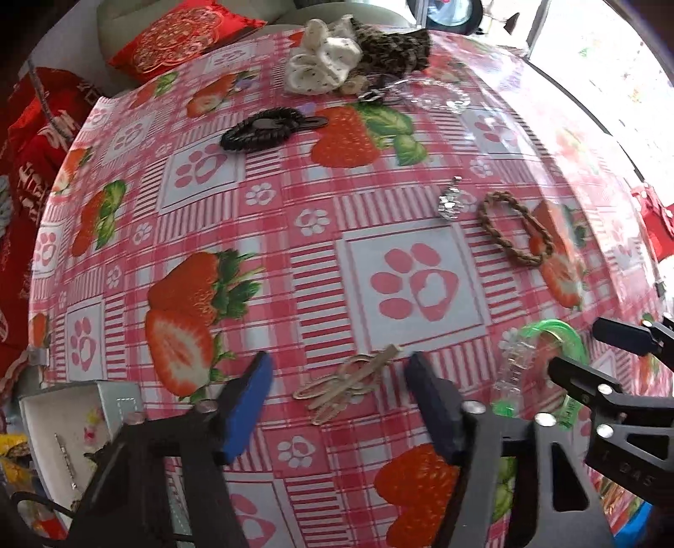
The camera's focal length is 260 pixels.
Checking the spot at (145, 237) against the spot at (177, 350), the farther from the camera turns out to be the spot at (145, 237).
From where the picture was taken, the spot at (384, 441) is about 113mm away.
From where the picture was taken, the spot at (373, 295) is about 133mm away.
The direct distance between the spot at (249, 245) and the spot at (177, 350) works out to 76mm.
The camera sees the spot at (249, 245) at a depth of 143mm.
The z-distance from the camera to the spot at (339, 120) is 172mm.
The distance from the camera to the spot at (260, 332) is 129mm.
